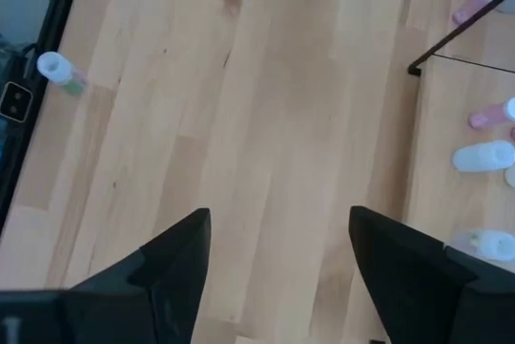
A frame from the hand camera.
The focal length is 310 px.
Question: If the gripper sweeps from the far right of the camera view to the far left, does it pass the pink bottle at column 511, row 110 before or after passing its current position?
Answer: before

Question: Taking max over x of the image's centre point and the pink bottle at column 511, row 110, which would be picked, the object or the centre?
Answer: the object

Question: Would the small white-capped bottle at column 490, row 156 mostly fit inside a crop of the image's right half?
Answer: yes

